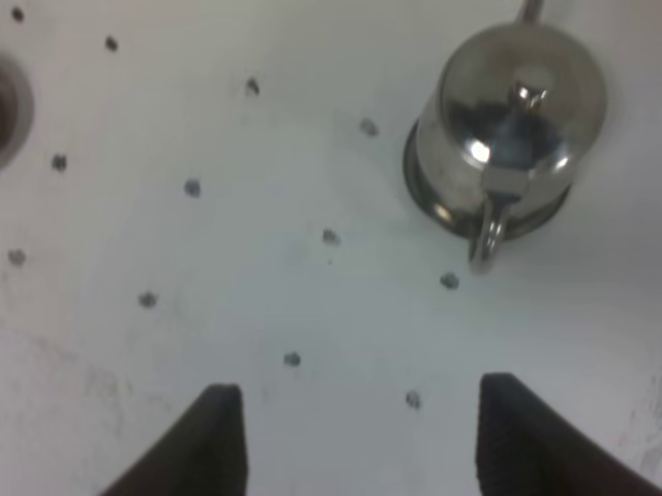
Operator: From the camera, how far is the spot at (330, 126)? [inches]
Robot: Close to 14.8 in.
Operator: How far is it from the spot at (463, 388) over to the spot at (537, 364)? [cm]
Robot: 4.1 cm or so.
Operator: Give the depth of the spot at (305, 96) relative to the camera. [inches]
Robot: Roughly 15.0 in from the viewpoint.
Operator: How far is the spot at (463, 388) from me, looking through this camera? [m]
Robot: The spot at (463, 388) sits about 0.336 m away.
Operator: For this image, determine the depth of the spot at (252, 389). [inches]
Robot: The camera is 13.5 in from the spot at (252, 389).
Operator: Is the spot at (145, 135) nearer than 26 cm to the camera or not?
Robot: no
